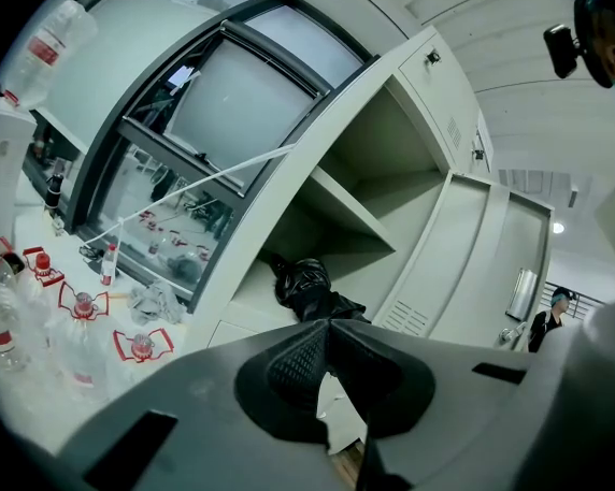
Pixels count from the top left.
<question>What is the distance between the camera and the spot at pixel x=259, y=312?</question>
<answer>around 19.0 cm</answer>
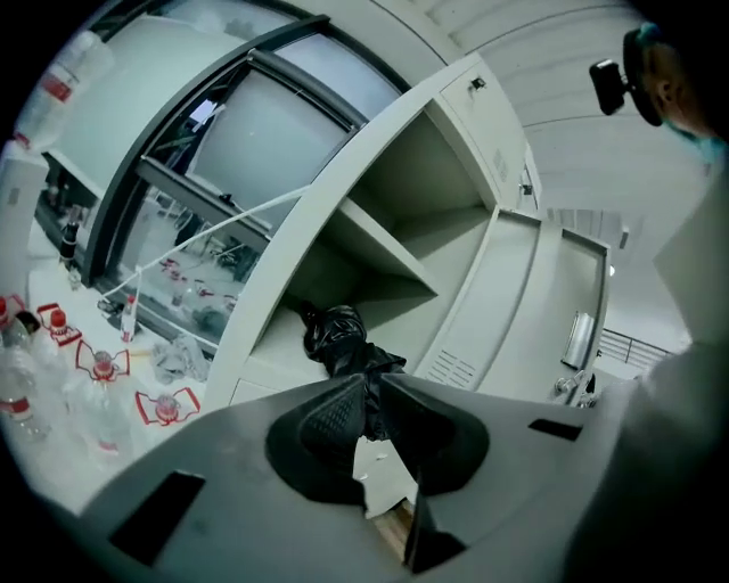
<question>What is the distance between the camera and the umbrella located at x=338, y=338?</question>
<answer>around 21.7 cm</answer>
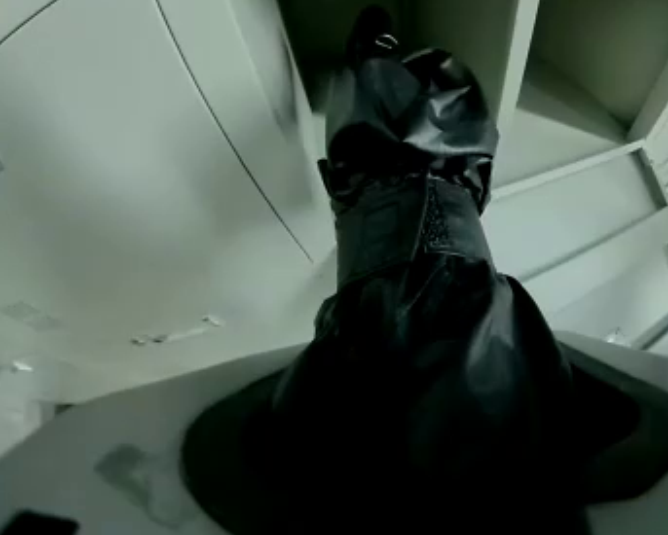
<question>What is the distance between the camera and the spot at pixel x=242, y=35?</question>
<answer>around 11.5 cm</answer>
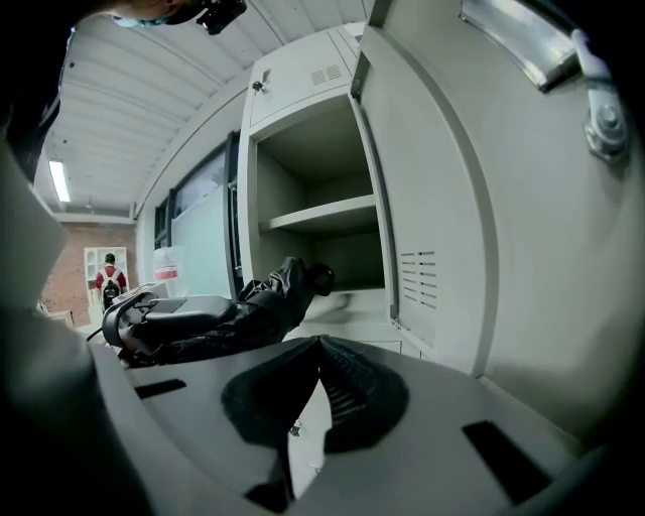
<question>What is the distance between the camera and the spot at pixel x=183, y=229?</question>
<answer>around 174.8 cm</answer>
